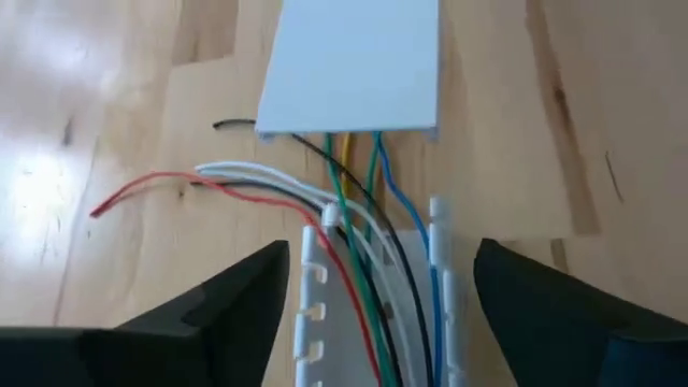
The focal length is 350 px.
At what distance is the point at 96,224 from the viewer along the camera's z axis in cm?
19.4

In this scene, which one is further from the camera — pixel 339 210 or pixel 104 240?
pixel 104 240

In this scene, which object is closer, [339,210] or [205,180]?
[339,210]

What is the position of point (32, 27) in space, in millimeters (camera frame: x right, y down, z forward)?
(-241, -130, 265)

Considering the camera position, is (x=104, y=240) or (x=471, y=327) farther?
(x=104, y=240)

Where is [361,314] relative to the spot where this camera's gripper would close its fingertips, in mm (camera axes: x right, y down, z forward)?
(-4, 31, 38)

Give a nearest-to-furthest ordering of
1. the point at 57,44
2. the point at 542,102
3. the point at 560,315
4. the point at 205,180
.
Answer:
1. the point at 560,315
2. the point at 542,102
3. the point at 205,180
4. the point at 57,44

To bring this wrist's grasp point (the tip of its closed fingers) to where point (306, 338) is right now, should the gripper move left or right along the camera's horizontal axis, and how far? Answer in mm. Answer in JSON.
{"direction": "left", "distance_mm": 27}

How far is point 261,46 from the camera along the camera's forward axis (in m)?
0.21

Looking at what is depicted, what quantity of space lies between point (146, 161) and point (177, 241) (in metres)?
0.06

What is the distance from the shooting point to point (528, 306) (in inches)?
3.08

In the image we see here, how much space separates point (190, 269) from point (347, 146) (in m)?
0.10

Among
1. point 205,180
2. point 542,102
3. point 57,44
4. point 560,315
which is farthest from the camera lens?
point 57,44

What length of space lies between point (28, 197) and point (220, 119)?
5.20 inches

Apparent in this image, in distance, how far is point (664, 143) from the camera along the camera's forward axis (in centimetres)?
14.4

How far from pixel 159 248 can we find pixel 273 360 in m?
0.09

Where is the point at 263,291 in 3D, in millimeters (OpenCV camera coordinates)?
(-20, 23, 84)

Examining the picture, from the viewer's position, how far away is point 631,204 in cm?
14.0

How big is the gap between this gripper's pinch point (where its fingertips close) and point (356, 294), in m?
0.05

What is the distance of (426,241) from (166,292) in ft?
0.42

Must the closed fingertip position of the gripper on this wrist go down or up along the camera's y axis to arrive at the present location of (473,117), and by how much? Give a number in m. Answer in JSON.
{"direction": "up", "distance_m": 0.057}

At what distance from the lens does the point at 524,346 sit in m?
0.08

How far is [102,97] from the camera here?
0.739 ft

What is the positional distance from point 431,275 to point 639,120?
113 millimetres

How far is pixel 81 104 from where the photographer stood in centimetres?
22.8

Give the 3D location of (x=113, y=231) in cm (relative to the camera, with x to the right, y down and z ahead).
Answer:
(-12.8, 1.9, 19.0)

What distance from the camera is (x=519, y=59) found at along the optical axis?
170 millimetres
